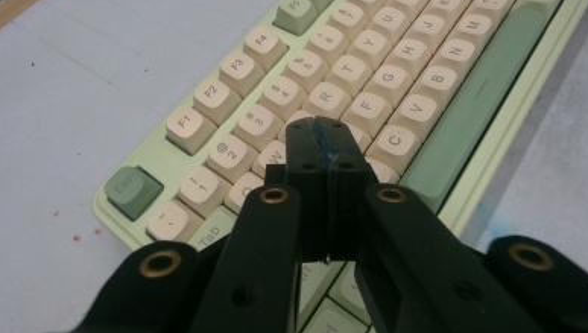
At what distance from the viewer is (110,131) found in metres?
0.210

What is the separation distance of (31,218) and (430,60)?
0.769ft

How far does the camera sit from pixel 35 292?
0.548 feet

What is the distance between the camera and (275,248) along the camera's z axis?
63mm

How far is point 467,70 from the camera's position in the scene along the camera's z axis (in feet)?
0.495

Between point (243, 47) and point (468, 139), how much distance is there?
11.3 cm

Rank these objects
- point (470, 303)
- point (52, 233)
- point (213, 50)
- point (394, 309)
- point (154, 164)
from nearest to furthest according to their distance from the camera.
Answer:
point (470, 303) < point (394, 309) < point (154, 164) < point (52, 233) < point (213, 50)

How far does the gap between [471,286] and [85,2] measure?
0.354 m

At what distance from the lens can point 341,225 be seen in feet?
0.289

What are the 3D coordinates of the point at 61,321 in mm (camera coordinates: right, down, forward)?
(-111, 74, 157)

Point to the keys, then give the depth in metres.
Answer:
(369, 111), 0.144 metres

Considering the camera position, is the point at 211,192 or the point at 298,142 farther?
the point at 211,192

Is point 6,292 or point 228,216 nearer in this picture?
point 228,216

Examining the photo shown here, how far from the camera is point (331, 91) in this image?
152 mm

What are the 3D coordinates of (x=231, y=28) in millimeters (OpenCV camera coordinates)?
(-44, -99, 235)

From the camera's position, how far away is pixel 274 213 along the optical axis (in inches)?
2.87

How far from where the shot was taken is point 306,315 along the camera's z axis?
11.4cm

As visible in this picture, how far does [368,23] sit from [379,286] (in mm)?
140
